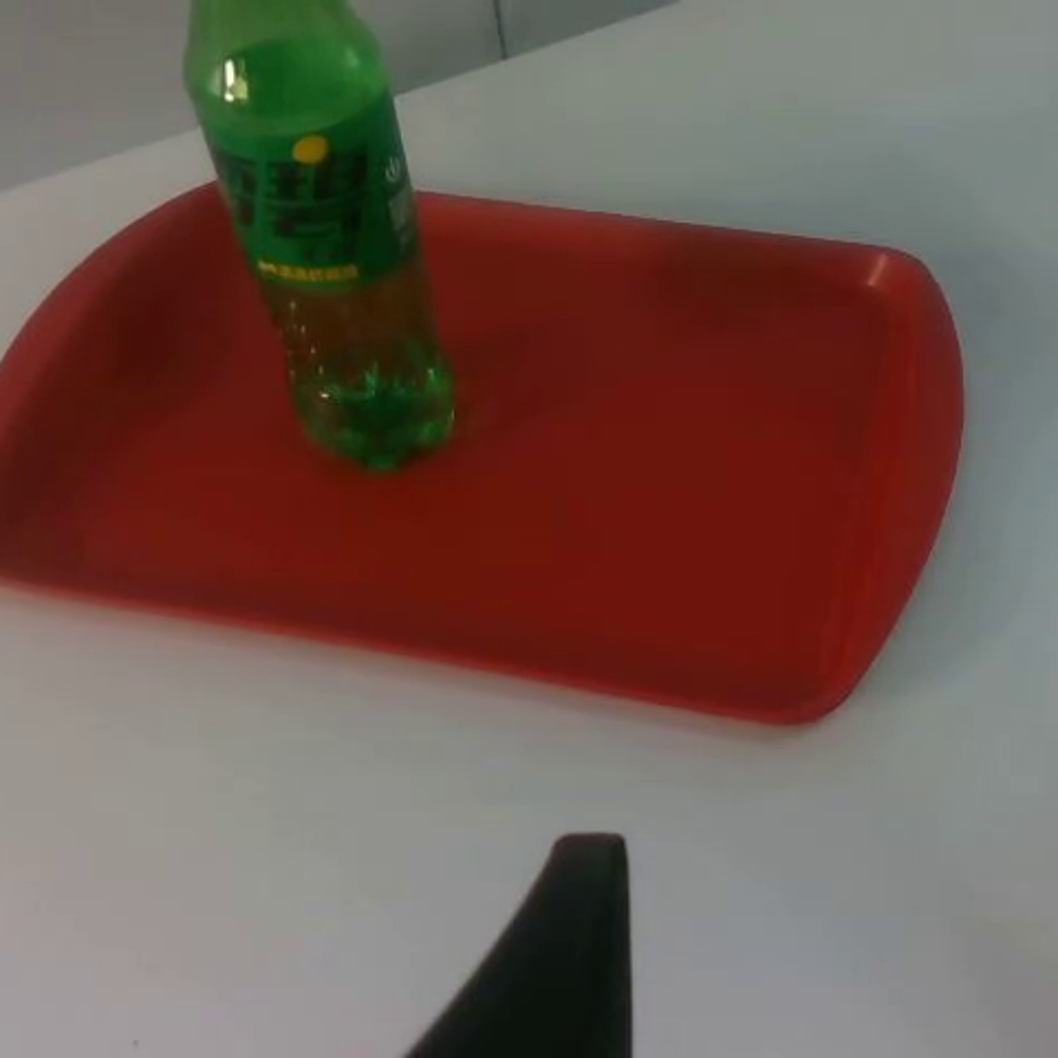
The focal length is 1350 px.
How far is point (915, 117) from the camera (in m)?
0.696
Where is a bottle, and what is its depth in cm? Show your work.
Location: (287, 78)
Edges: (246, 249), (412, 197)
Apparent span = sqrt((412 - 246)^2 + (249 - 197)^2) = 174 px
Actual span: about 5.9 cm
Distance from the camera = focal length * actual span / apparent span = 1350 * 5.9 / 174 = 45.8 cm
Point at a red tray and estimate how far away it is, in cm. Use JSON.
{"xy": [684, 501], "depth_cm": 52.6}
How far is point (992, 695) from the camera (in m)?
0.468
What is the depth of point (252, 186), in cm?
43.9
